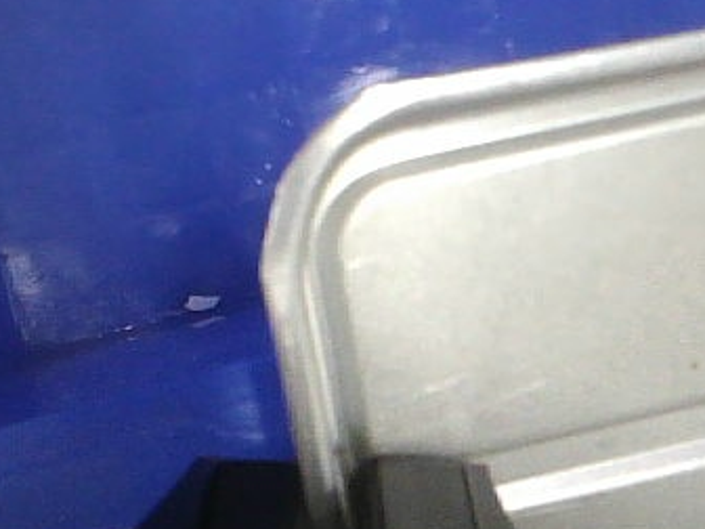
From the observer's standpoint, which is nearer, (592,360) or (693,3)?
(592,360)

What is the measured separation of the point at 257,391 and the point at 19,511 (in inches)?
1.52

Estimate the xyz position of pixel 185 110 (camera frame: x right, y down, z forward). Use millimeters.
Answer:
(-49, -46, 307)

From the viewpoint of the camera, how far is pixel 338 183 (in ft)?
0.38

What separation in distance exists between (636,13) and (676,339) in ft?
0.70

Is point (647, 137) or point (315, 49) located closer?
point (647, 137)

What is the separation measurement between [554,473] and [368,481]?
2.9 centimetres

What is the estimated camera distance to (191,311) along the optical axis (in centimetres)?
29.9

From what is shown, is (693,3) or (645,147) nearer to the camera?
(645,147)

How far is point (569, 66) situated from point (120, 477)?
0.261 feet

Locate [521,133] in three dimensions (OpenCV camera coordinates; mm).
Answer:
(19, -15, 118)

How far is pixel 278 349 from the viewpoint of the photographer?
11.4 cm

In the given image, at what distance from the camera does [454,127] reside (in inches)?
4.60

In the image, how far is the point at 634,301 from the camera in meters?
0.12

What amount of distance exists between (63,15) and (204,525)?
241 millimetres

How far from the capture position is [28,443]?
140mm

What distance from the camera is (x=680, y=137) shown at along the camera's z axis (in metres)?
0.12

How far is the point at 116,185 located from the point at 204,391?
0.18m

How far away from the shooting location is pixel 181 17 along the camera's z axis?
308 millimetres

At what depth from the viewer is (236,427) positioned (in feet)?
0.45

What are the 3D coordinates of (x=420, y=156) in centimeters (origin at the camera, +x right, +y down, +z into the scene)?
(0.8, -1.2, 11.7)
